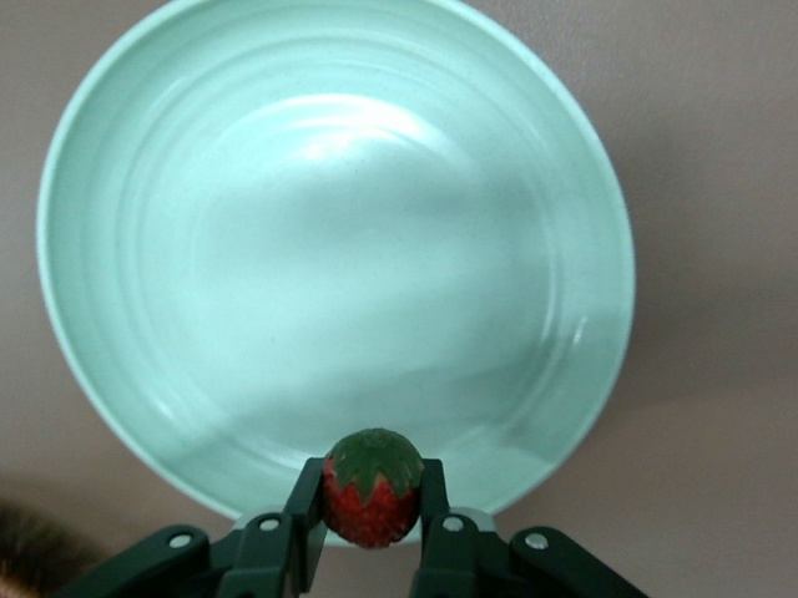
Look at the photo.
Between the plate at (150, 411) and the strawberry at (372, 488), what's closest to the camera? -> the strawberry
Is the strawberry at (372, 488)'s width under 6 cm? Return a boolean. -> true
how far between the strawberry at (372, 488) and the plate at (150, 411) -> 10.5 cm
